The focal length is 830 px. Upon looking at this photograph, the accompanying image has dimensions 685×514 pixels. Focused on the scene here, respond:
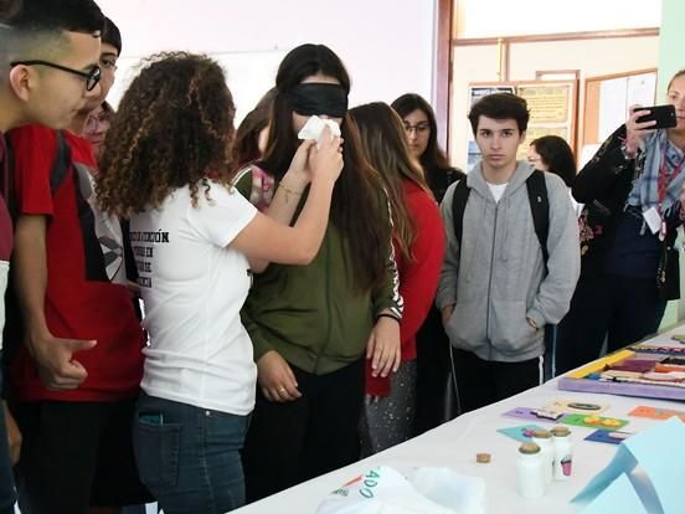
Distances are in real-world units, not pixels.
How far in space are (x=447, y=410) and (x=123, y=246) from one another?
55.7 inches

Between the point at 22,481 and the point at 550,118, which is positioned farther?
the point at 550,118

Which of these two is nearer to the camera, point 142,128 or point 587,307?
point 142,128

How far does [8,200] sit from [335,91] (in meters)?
0.73

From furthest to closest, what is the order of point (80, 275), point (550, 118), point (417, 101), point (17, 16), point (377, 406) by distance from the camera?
1. point (550, 118)
2. point (417, 101)
3. point (377, 406)
4. point (80, 275)
5. point (17, 16)

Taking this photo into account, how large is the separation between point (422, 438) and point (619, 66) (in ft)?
9.34

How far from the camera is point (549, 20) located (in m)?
3.97

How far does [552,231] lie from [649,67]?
1734 millimetres

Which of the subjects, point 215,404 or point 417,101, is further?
point 417,101

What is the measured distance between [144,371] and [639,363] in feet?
4.13

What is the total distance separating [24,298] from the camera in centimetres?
138

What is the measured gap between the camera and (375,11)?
13.8ft

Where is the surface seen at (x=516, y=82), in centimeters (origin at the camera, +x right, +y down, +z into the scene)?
(85, -85, 406)

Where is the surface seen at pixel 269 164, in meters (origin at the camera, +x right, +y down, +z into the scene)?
(-0.16, -0.20, 1.80)

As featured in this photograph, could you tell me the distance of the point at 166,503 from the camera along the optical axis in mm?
1432

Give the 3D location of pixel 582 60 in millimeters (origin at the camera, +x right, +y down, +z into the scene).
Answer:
(1129, -926, 3929)

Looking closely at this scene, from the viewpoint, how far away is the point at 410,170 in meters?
2.26

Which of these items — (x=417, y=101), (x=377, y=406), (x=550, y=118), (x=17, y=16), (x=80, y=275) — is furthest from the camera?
(x=550, y=118)

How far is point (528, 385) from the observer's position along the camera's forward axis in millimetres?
2423

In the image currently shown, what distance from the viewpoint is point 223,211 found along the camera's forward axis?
56.4 inches

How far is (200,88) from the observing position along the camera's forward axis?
57.7 inches

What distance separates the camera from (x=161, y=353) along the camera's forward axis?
145cm

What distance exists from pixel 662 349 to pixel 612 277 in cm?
60
